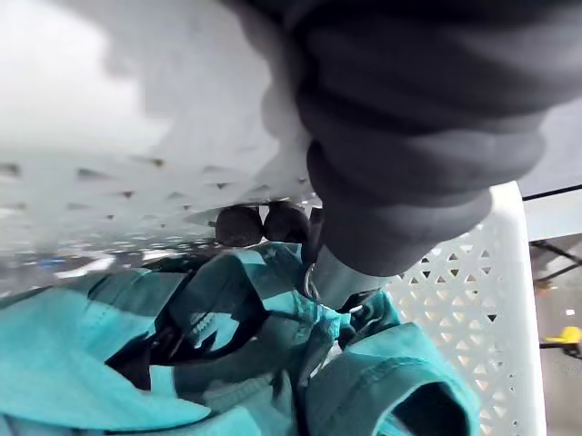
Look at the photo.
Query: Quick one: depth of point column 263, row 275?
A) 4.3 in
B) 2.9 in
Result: A
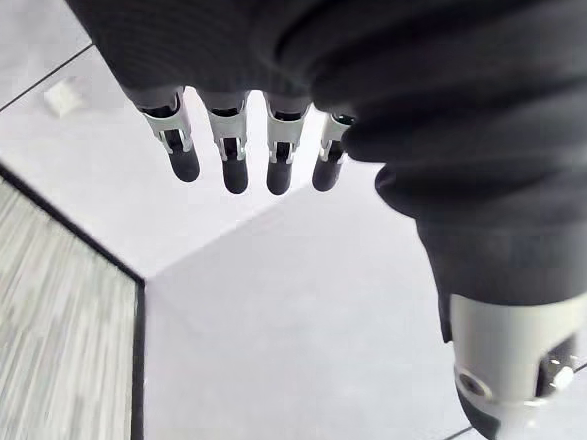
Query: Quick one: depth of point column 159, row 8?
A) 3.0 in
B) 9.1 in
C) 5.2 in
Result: A
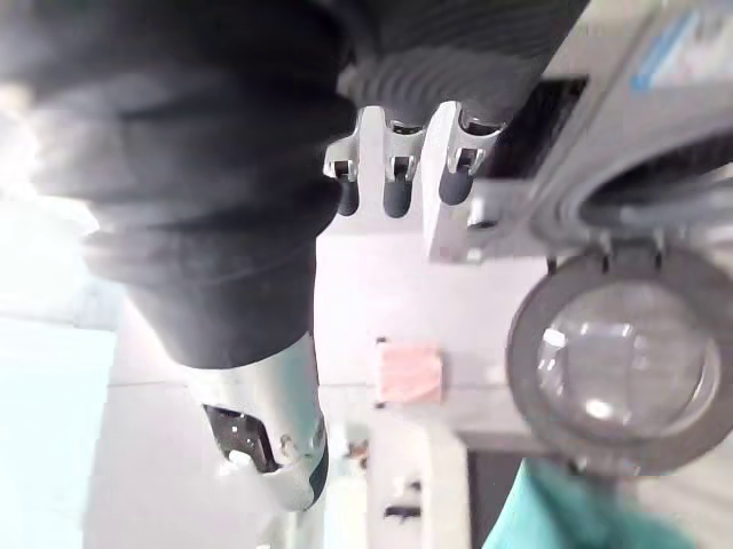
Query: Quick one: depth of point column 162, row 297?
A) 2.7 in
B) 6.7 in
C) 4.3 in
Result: A
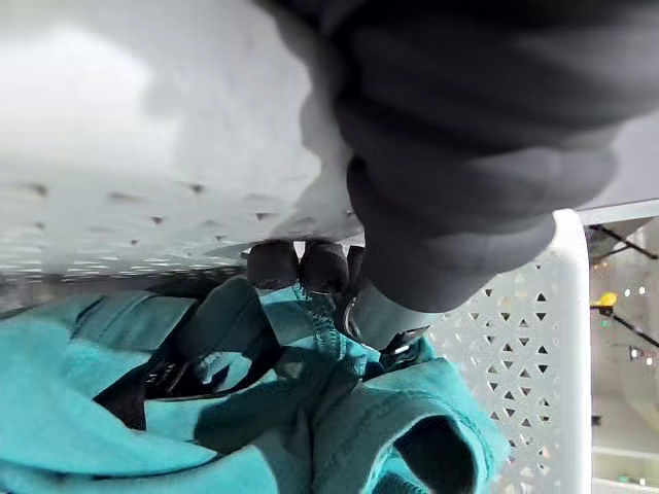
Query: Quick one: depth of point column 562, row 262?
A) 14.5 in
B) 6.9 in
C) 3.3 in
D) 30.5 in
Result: B
